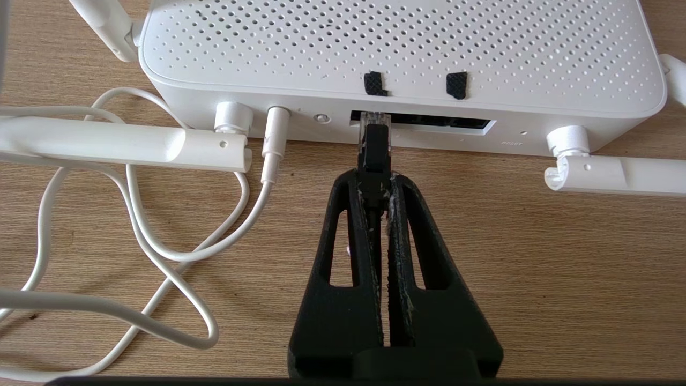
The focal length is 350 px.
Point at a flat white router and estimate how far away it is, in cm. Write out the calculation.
Pixel: (396, 54)
Endpoints: (149, 78), (665, 78)
Size in pixels = 665 − 149 = 516 px
True size ≈ 19.1 cm
Distance from the camera = focal length × true size / size in pixels = 350 × 19.1 / 516 = 13.0 cm
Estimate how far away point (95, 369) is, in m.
0.119
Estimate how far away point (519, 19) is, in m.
0.136
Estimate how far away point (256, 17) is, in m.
0.129
